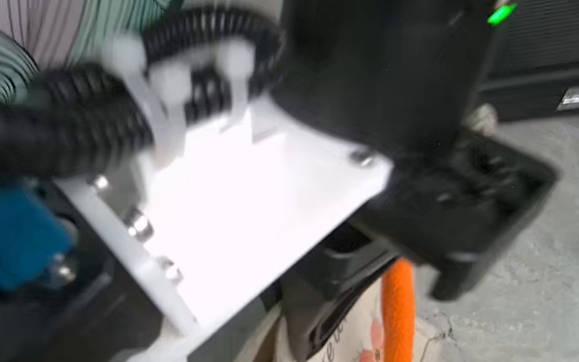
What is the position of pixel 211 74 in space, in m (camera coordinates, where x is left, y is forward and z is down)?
(0.016, 0.087, -0.020)

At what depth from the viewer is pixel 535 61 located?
1.474 feet

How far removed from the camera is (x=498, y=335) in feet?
1.270

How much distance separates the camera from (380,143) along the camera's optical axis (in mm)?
118

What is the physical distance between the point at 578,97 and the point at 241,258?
0.475m

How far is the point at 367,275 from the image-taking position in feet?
0.494

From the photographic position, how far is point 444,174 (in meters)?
0.118

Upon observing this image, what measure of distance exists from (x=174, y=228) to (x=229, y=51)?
0.035 metres

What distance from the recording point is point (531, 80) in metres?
0.443

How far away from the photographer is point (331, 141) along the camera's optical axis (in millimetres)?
118

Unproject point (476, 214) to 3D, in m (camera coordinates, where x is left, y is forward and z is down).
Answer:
(-0.044, 0.112, 0.008)

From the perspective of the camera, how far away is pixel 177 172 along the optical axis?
0.089 metres

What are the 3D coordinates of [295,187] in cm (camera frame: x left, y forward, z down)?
(-0.1, 10.6, 0.2)

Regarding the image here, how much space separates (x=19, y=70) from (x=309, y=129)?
0.498 meters

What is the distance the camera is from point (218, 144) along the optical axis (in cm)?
9.6

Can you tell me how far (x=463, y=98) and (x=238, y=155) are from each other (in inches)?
2.34
